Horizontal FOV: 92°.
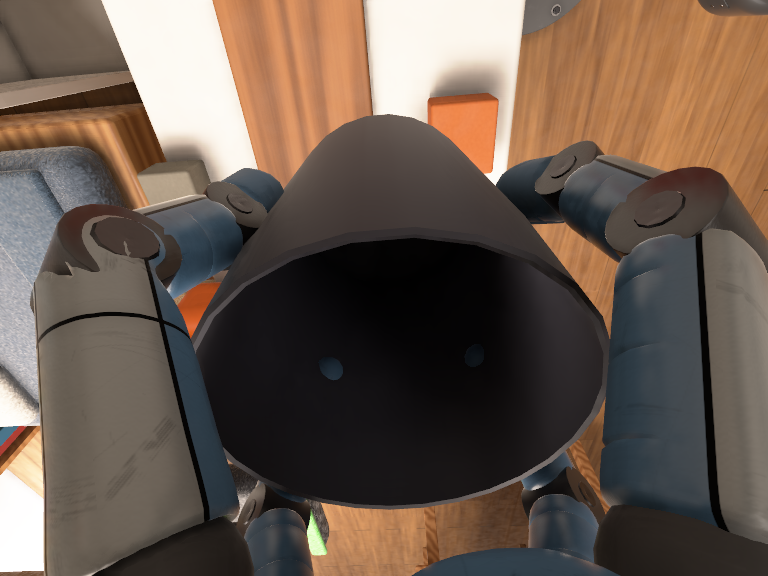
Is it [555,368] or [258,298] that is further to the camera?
[258,298]

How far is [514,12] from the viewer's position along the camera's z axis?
19.05 inches

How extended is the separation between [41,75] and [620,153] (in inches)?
71.95

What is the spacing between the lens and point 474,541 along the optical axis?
301.3 cm

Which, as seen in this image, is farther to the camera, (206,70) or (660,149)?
(660,149)

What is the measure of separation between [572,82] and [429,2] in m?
0.886

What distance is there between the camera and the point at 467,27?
493mm

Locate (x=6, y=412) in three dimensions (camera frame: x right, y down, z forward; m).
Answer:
(-1.338, 0.441, 1.319)

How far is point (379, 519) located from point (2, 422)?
234.5 centimetres

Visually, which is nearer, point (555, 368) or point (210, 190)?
point (210, 190)

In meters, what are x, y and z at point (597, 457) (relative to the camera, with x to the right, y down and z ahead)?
(1.328, 1.055, 2.316)

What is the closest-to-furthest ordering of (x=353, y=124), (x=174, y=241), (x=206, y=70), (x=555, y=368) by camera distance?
1. (x=174, y=241)
2. (x=555, y=368)
3. (x=353, y=124)
4. (x=206, y=70)

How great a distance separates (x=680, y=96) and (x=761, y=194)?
0.540m

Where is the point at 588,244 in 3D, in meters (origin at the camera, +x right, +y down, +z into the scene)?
(0.805, -0.171, 1.464)

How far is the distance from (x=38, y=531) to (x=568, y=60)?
4.064 m

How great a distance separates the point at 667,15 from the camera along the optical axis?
1049 millimetres

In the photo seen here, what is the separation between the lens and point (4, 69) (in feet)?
3.356

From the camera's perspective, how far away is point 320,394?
0.143 metres

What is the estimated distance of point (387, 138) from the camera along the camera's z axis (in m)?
0.117

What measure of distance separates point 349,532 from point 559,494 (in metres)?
3.391

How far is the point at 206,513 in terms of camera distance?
4.3cm

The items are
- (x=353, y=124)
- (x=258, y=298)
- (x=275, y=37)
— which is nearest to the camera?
(x=258, y=298)

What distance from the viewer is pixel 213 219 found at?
0.080m
